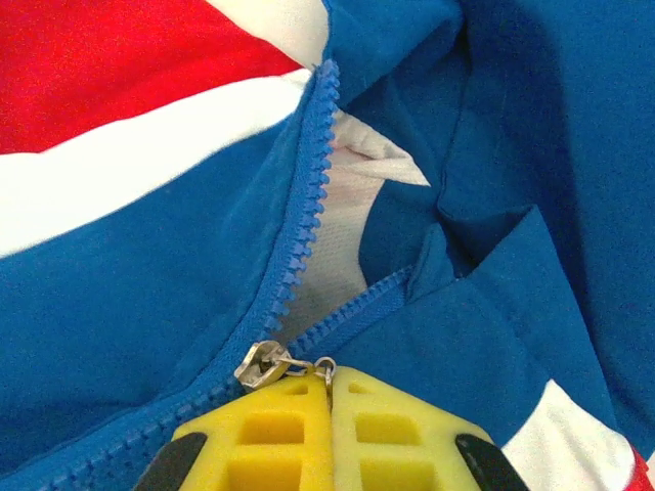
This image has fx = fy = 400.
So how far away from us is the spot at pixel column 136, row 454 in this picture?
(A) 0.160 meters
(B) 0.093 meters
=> (B)
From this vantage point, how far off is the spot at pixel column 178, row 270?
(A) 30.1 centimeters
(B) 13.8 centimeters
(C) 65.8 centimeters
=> (B)
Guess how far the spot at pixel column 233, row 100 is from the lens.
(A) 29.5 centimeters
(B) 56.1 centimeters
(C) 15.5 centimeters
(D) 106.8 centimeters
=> (C)
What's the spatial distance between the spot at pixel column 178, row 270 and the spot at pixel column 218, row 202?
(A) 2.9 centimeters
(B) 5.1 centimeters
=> (A)
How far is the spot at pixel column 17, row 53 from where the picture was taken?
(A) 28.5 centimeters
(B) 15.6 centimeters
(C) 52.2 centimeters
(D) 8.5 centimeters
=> (B)
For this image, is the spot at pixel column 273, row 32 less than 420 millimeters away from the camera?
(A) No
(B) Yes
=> (B)
